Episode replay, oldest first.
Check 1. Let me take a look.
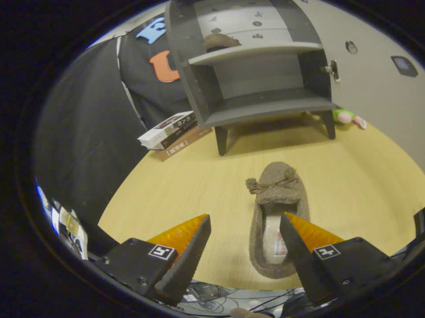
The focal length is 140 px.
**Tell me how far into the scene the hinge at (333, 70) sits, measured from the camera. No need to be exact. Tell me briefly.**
The camera is separated from the hinge at (333, 70) by 17cm.

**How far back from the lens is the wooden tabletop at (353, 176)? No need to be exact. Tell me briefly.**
The camera sees the wooden tabletop at (353, 176) at a depth of 19cm.

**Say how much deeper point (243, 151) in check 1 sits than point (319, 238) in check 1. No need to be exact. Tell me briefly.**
The difference in camera distance, point (243, 151) in check 1 minus point (319, 238) in check 1, is 37cm.

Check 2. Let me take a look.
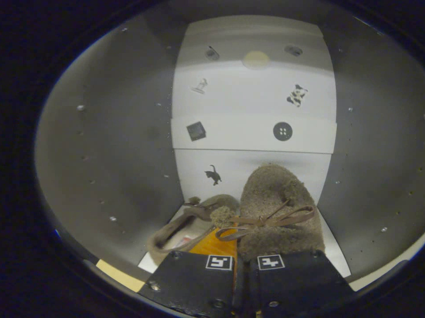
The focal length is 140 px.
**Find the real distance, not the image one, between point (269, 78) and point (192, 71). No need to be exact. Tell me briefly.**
Point (269, 78) and point (192, 71) are 16cm apart.

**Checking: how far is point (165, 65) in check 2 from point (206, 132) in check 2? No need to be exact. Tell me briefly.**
Straight-line distance, point (165, 65) in check 2 to point (206, 132) in check 2: 20cm.

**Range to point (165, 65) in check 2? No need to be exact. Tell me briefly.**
Measured from the camera, point (165, 65) in check 2 is 22cm away.

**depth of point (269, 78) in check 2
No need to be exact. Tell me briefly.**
Looking through the camera, point (269, 78) in check 2 is about 21cm away.

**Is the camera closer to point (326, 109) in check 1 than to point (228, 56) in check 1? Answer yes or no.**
Yes.

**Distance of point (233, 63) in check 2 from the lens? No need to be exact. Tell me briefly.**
Measured from the camera, point (233, 63) in check 2 is 22cm away.

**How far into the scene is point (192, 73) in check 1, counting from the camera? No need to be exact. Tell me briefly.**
Seen from the camera, point (192, 73) in check 1 lies at a depth of 33cm.

